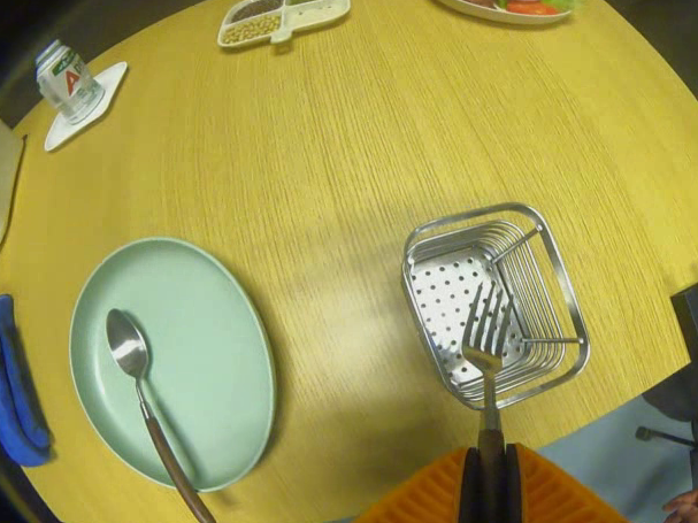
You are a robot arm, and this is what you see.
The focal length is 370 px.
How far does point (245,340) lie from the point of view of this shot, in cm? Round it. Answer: Around 26 cm.
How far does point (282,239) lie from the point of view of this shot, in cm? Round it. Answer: Around 29 cm.
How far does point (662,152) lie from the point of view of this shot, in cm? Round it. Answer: Around 29 cm.
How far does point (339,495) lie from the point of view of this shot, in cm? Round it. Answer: Around 23 cm.
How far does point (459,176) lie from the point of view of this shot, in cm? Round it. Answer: Around 30 cm.
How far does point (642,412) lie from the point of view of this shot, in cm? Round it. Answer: Around 83 cm.
